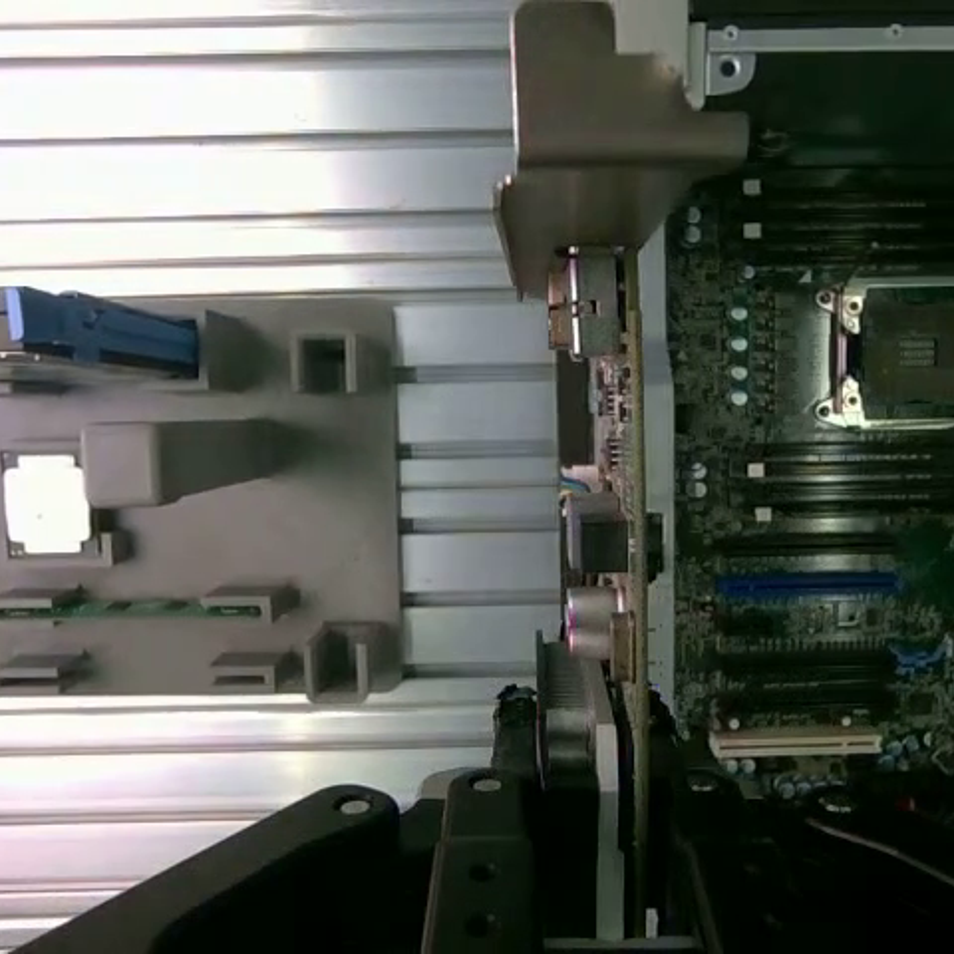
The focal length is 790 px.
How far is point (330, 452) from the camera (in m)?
0.406
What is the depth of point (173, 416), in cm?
40.2
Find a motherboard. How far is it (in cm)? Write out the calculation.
Position in the image: (927, 376)
Edge pixels: (926, 171), (926, 770)
Size in the image = 770 - 171 = 599 px
True size: about 30.5 cm
Depth = focal length * true size / size in the image = 790 * 30.5 / 599 = 40.2 cm
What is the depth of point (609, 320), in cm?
11.8
